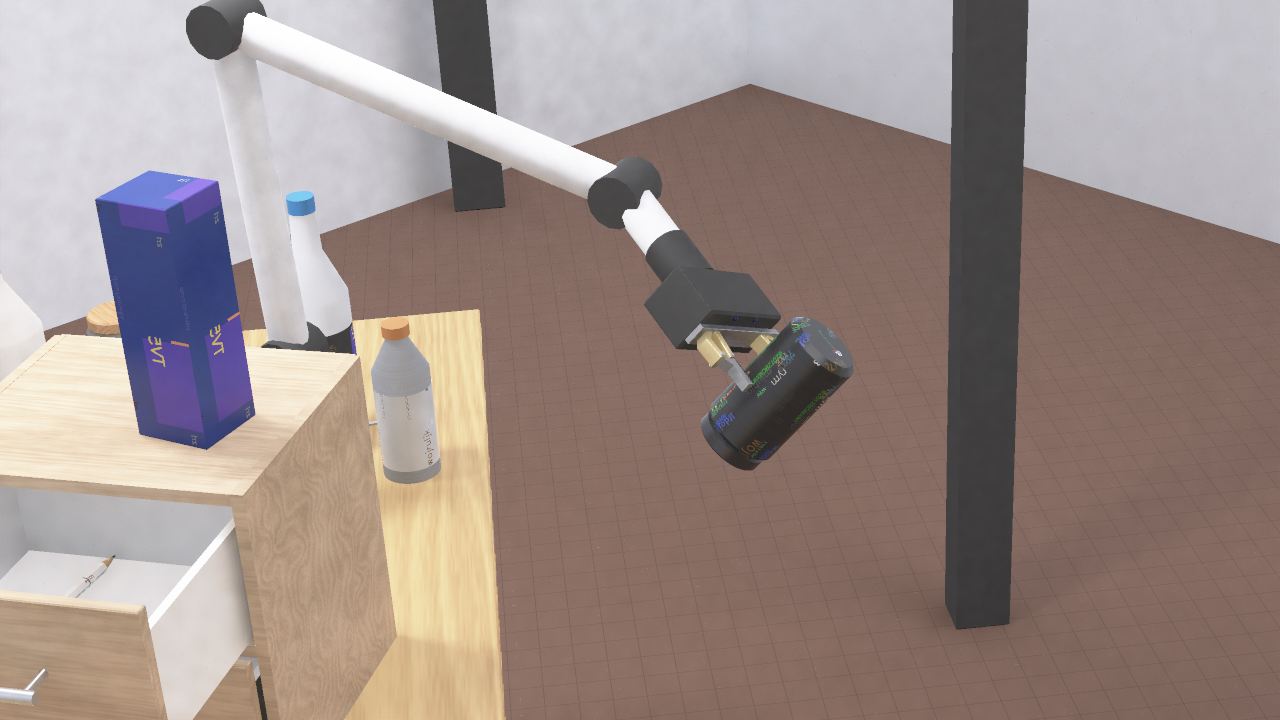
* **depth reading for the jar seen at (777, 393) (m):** 1.80
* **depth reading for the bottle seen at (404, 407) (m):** 2.16
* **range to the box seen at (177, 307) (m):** 1.60
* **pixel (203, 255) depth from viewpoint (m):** 1.61
